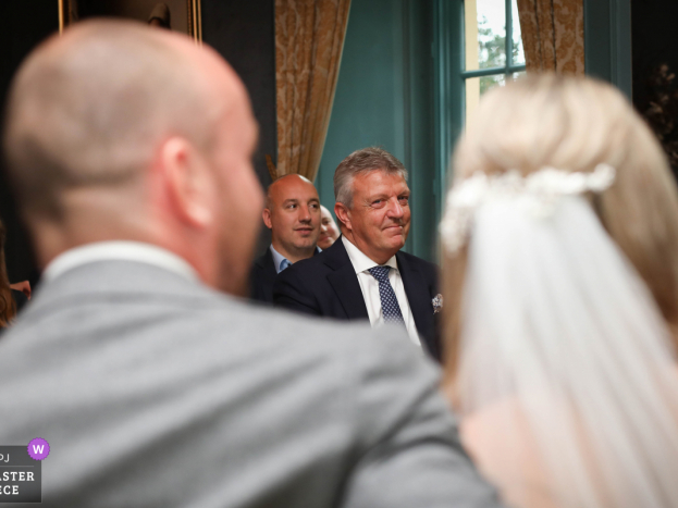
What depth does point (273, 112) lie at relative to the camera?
6156 mm

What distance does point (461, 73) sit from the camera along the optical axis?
6.01m

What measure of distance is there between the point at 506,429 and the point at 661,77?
4.62 m

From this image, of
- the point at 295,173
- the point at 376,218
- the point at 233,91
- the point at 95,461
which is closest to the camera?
the point at 95,461

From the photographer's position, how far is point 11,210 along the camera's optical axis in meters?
5.44

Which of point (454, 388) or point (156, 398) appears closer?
point (156, 398)

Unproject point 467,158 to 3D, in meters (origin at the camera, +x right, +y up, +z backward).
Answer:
(0.19, 0.14, -1.02)

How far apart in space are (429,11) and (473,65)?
637mm

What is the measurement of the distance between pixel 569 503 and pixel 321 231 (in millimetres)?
4821

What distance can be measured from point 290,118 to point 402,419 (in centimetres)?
560

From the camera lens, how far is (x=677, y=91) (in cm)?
470

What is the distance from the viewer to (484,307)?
0.95 m

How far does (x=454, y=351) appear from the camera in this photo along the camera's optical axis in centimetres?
104

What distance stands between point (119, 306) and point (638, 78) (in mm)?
4944

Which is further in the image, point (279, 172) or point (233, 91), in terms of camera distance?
point (279, 172)

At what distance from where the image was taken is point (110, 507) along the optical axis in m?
0.62

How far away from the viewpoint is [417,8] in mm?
5911

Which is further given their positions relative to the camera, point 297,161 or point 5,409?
point 297,161

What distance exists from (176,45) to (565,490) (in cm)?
72

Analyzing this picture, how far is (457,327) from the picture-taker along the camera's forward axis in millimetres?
1019

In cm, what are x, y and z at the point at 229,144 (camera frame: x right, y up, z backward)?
(-13, 13, -81)

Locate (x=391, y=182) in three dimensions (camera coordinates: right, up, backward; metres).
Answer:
(0.29, 0.39, -3.68)

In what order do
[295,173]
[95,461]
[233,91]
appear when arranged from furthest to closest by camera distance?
[295,173], [233,91], [95,461]
